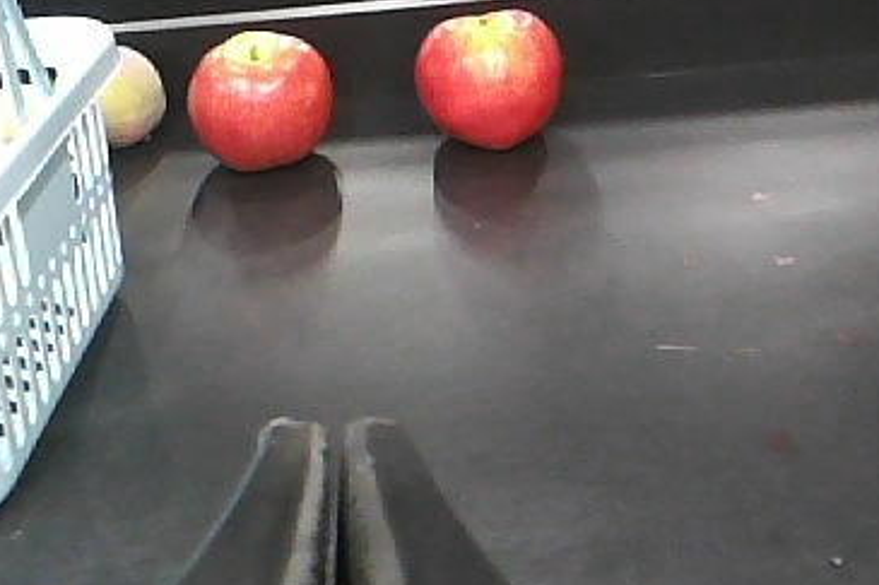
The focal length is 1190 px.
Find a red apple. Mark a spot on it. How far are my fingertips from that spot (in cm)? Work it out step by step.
Where the fingertips would meet: at (330, 514), depth ≈ 12.0 cm
Red apple: at (490, 68), depth ≈ 76.5 cm
Ahead = object depth - fingertip depth = 76.5 - 12.0 = 64.5 cm
Right of the fingertips ≈ 10.3 cm
Down from the fingertips ≈ -12.5 cm
Straight-line distance = √(ahead² + right² + down²) = √(64.5² + 10.3² + (-12.5)²) = 66.5 cm
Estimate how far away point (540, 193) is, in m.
0.742
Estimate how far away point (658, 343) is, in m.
0.582
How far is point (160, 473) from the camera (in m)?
0.540
